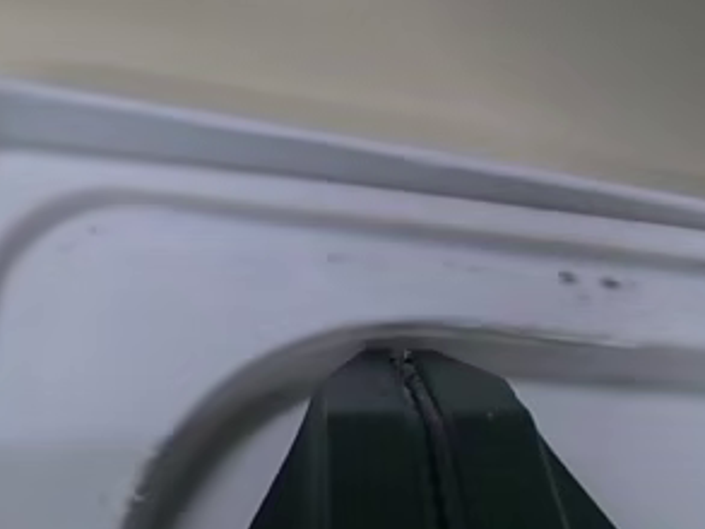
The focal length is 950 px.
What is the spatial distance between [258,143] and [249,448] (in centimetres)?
3.4

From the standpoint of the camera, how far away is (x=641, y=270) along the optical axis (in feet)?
0.361

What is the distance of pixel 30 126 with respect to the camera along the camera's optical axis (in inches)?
3.93

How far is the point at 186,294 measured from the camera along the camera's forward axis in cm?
9.8

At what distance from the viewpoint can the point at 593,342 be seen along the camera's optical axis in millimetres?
104

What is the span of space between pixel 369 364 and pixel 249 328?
2.0cm

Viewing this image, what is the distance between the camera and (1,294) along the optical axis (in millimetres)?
93

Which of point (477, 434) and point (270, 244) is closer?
point (477, 434)

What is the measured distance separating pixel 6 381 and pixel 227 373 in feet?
0.069

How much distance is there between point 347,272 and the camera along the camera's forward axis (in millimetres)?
102

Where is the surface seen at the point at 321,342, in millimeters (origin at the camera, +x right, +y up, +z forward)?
(-3, -8, 97)

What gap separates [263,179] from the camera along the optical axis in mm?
107

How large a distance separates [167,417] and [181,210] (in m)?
0.024

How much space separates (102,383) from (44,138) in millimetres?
28

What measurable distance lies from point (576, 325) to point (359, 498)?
44mm

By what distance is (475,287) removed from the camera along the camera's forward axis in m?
0.104

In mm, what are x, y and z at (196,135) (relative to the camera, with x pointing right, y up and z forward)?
(-17, 14, 103)

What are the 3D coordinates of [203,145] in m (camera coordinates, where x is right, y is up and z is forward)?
(-0.016, 0.013, 0.104)

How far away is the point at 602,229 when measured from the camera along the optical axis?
0.363ft
